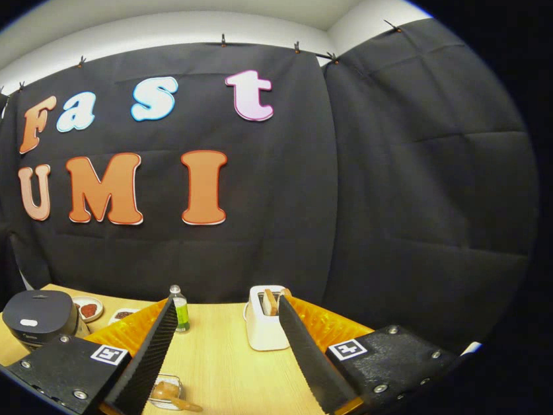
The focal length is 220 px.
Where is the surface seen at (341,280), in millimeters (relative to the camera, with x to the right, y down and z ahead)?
(292, 341, 814)

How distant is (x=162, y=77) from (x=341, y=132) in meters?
0.826

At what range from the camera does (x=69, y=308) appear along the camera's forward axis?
26.0 centimetres

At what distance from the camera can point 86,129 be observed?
54.0 centimetres

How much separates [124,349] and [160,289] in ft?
2.714

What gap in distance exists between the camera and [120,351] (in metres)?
0.051

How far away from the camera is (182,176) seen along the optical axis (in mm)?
704

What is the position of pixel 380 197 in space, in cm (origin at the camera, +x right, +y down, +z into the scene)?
(38.7, -4.0, 70.6)

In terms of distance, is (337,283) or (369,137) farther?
(337,283)

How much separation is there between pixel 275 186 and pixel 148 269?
0.637m

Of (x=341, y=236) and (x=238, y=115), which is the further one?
(x=341, y=236)

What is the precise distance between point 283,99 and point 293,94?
0.204 ft

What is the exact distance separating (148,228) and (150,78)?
735mm

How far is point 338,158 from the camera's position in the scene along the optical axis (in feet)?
2.933

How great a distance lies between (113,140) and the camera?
0.594 meters

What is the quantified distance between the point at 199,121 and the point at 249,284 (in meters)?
0.773

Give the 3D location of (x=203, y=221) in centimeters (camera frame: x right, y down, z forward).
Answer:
(-27.0, 5.8, 74.3)

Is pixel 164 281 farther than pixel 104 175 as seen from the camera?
Yes

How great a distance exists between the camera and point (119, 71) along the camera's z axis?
55.0 cm

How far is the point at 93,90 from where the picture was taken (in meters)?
0.520

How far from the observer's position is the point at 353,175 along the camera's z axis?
0.820 meters
